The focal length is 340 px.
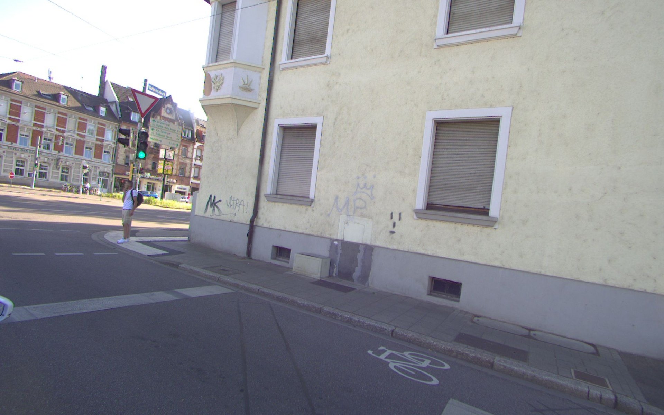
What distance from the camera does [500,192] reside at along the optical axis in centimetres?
608

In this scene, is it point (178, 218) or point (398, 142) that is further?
point (178, 218)

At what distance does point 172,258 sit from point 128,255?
3.26 ft

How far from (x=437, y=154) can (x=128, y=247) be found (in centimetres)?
813

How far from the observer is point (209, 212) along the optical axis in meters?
10.1

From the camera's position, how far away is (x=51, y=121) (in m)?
47.3

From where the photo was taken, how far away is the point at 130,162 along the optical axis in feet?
186

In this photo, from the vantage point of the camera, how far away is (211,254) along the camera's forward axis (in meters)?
9.06

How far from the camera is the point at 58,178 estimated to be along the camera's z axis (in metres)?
48.5

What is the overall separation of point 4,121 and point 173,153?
2773 centimetres

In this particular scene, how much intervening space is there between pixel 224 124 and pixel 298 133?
8.25 feet

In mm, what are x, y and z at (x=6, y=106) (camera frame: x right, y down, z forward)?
(-41503, -13481, 43239)

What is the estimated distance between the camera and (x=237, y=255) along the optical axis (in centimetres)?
925

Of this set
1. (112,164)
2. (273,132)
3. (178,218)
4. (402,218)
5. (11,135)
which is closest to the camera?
(402,218)

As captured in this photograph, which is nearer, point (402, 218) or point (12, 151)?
point (402, 218)

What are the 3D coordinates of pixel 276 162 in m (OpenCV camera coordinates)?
(-1.48, -1.36, 8.86)

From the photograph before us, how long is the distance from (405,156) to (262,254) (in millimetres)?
4312

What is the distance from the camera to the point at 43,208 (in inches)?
631

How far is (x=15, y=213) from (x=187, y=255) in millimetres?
9237

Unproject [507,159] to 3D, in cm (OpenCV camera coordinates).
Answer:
(308, -97, 603)

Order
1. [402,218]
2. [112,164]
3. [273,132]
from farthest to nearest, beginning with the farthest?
[112,164], [273,132], [402,218]

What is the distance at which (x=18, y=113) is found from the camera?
44192 millimetres

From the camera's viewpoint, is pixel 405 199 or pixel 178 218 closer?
pixel 405 199
